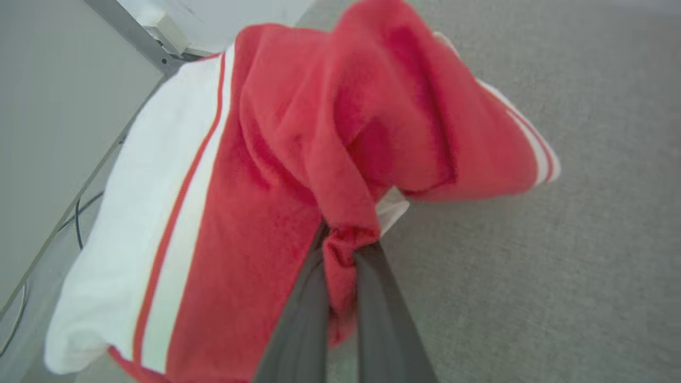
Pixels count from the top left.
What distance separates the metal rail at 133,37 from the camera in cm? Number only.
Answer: 54
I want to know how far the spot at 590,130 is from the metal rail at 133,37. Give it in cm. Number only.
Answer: 80
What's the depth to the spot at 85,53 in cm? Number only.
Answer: 49
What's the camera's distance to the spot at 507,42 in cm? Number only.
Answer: 15
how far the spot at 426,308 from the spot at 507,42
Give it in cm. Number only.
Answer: 16
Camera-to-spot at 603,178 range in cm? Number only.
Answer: 11
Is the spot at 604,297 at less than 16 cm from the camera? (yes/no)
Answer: yes
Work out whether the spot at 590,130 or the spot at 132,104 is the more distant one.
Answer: spot at 132,104
